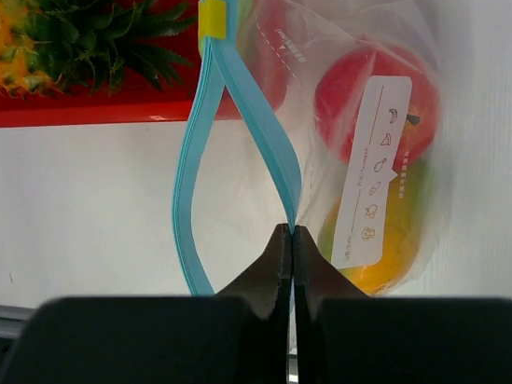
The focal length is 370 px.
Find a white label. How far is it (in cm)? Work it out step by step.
Position in the image: (387, 93)
Opposite edges: (353, 267), (389, 76)
Apparent size = √((389 − 353)² + (267 − 76)²) = 194 px
Physical size ≈ 11.5 cm
Distance = focal length × physical size / apparent size = 370 × 11.5 / 194 = 21.9 cm
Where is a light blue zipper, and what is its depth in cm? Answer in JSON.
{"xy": [223, 67], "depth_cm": 14.1}
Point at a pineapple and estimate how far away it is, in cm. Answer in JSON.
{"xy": [63, 37], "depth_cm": 25.8}
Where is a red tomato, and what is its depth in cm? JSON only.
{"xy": [339, 92], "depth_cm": 21.1}
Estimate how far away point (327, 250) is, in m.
0.212
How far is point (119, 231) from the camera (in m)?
0.387
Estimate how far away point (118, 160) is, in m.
0.363
